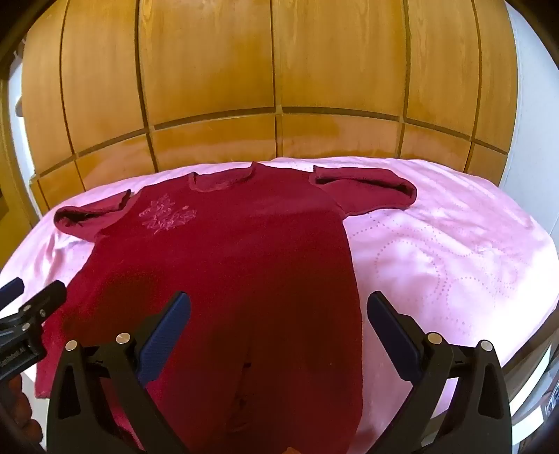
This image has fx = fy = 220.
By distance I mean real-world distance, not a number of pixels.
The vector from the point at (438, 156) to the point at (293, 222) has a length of 673 millimetres.
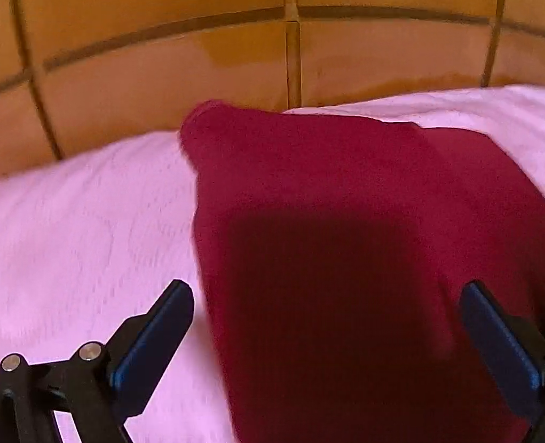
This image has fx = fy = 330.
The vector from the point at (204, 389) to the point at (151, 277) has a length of 107 millimetres.
